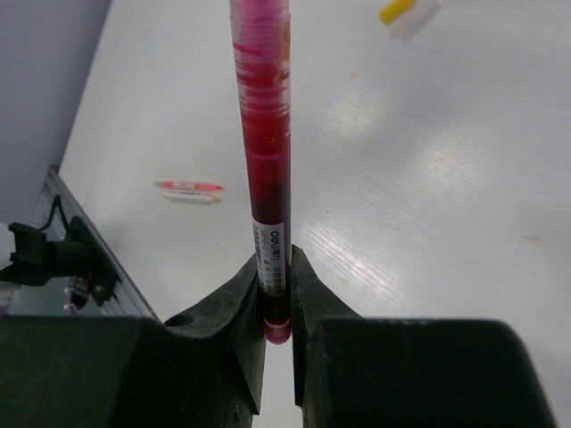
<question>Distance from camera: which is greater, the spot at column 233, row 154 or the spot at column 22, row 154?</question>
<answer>the spot at column 22, row 154</answer>
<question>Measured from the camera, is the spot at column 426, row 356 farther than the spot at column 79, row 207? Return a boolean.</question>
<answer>false</answer>
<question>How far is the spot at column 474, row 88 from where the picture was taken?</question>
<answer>10.9 inches</answer>
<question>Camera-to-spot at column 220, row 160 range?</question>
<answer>17.7 inches</answer>
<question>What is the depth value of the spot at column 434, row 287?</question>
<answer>11.2 inches</answer>
